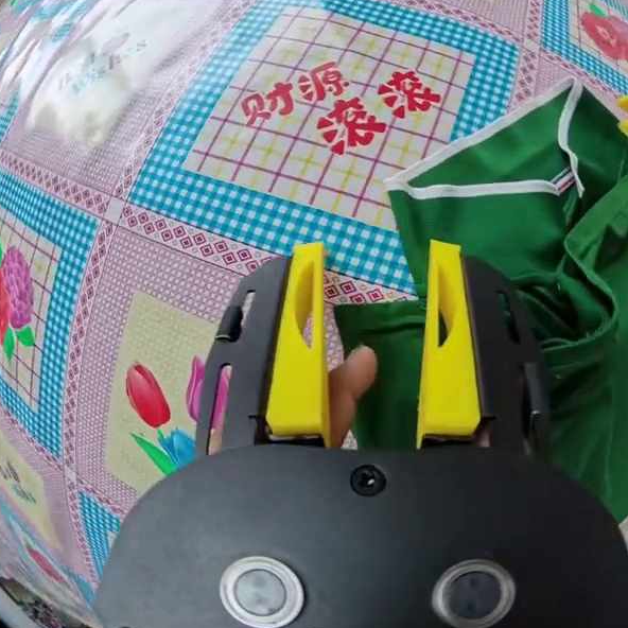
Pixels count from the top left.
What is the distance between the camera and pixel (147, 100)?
Somewhere near 18.5 cm.

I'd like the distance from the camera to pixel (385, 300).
The camera is 16.2 cm from pixel (385, 300).

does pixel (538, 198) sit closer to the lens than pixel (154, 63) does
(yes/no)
Yes.

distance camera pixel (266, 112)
I'd say 16.9 cm.

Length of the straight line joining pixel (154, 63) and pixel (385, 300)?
It comes to 27.7 cm.

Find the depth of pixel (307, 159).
Looks like 16.6 cm.

